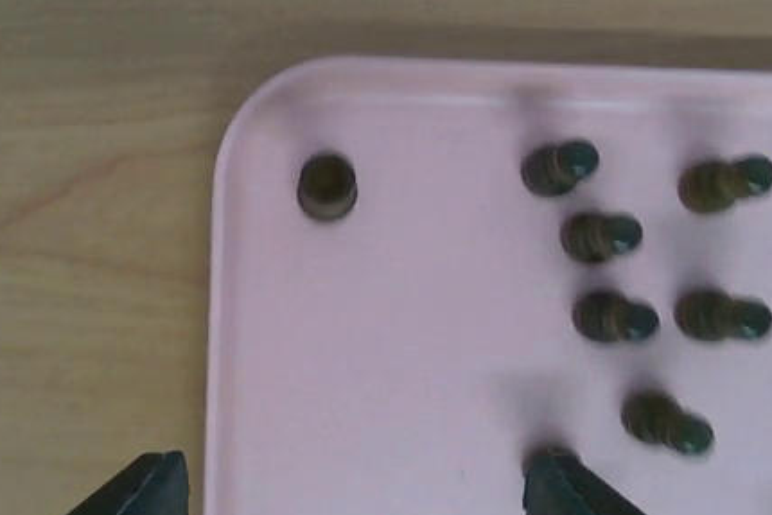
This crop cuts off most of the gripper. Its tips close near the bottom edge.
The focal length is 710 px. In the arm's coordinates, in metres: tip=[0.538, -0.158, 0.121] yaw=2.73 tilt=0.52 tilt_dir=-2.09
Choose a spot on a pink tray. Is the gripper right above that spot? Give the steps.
Pink tray: pixel (399, 352)
Spot straight below the gripper: (338, 400)
Gap right in the image ~ 0.017 m
Gap up in the image ~ 0.013 m
Image right, in the arm's axes = (cos(yaw), sin(yaw)) = (cos(2.73), sin(2.73)) = (-0.916, 0.400)
Image up, in the arm's axes = (-sin(yaw), cos(yaw)) = (-0.400, -0.916)
Move = gap right * image right + gap up * image up = 0.017 * (-0.916, 0.400) + 0.013 * (-0.400, -0.916) = (-0.021, -0.005) m
Target = tip + move = (0.538, -0.158) + (-0.021, -0.005) = (0.517, -0.163) m
Length of the move = sqrt((-0.021)**2 + (-0.005)**2) = 0.022 m
Lined up (within 0.02 m)? 0.022 >= 0.02, so no
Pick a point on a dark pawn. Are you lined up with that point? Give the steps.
Dark pawn: pixel (713, 185)
Spot straight below the gripper: (338, 400)
Gap right in the image ~ 0.099 m
Gap up in the image ~ 0.058 m
Image right, in the arm's axes = (cos(yaw), sin(yaw)) = (cos(2.73), sin(2.73)) = (-0.916, 0.400)
Image up, in the arm's axes = (-sin(yaw), cos(yaw)) = (-0.400, -0.916)
Move = gap right * image right + gap up * image up = 0.099 * (-0.916, 0.400) + 0.058 * (-0.400, -0.916) = (-0.114, -0.014) m
Target = tip + move = (0.538, -0.158) + (-0.114, -0.014) = (0.424, -0.172) m
Length of the move = sqrt((-0.114)**2 + (-0.014)**2) = 0.115 m
Lined up (within 0.02 m)? 0.115 >= 0.02, so no
